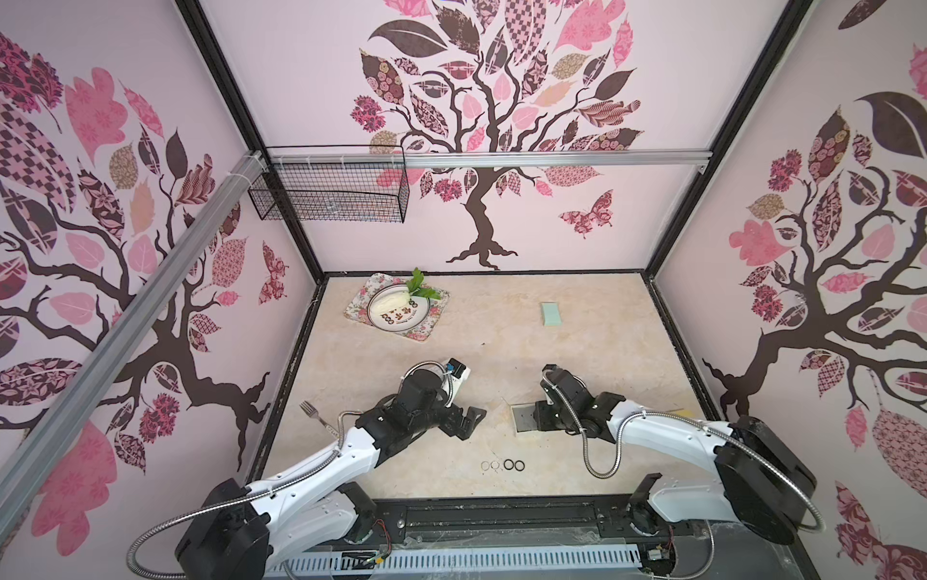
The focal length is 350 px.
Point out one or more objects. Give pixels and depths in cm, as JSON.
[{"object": "floral round plate", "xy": [393, 308], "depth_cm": 109.4}, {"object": "white cable duct", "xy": [498, 559], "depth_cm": 71.4}, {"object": "floral square tray", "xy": [386, 302], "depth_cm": 108.2}]
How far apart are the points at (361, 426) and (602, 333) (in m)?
0.777
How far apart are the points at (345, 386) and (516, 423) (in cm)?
47.2
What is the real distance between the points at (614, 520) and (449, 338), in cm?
60.5
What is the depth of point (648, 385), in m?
0.962
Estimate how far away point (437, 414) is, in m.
0.689
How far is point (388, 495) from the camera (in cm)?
79.0
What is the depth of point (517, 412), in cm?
88.0
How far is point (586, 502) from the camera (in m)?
0.783
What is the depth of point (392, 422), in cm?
60.3
